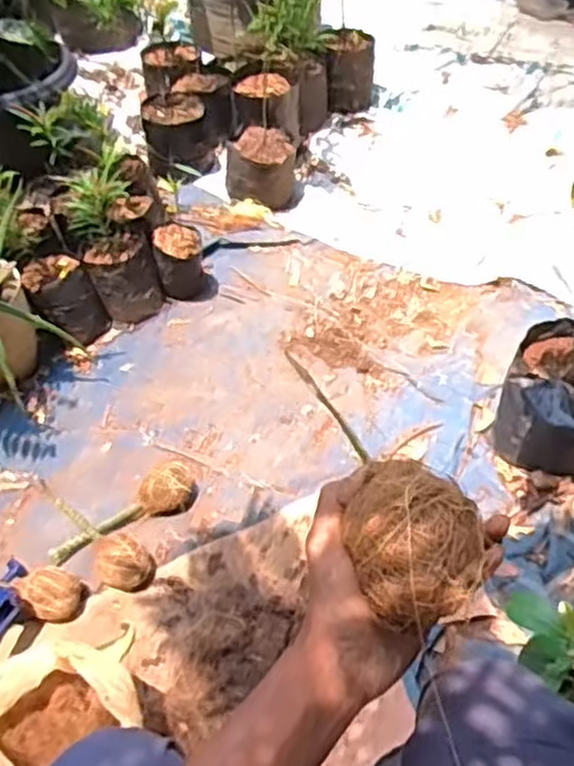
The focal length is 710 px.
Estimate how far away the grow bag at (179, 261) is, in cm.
143.6
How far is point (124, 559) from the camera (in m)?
1.030
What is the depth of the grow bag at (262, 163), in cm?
166.5
